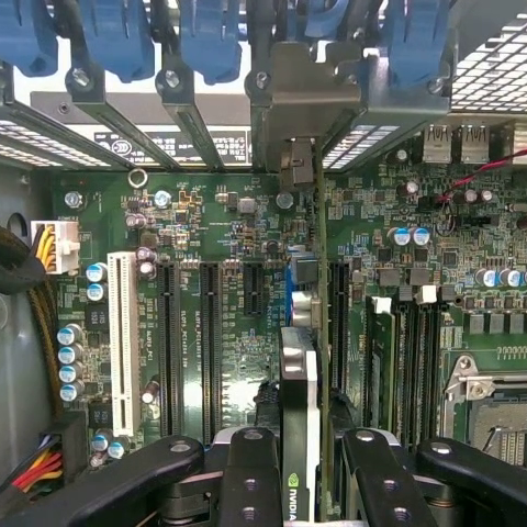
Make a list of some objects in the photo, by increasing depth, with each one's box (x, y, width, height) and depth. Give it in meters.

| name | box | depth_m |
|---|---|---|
| blue plastic clip | [79, 0, 76, 82] | 0.083 |
| blue plastic clip | [180, 0, 62, 85] | 0.086 |
| blue plastic clip | [382, 0, 67, 88] | 0.086 |
| blue plastic clip | [305, 0, 44, 38] | 0.089 |
| white power connector | [31, 221, 49, 53] | 0.191 |
| white PCI slot | [108, 251, 33, 185] | 0.197 |
| black RAM slot | [243, 264, 22, 52] | 0.210 |
| black expansion slot | [200, 262, 22, 183] | 0.211 |
| black expansion slot | [157, 262, 27, 174] | 0.211 |
| black RAM slot | [328, 262, 22, 131] | 0.212 |
| black RAM slot | [417, 304, 24, 140] | 0.216 |
| black RAM slot | [361, 296, 18, 131] | 0.218 |
| black RAM slot | [397, 302, 26, 147] | 0.219 |

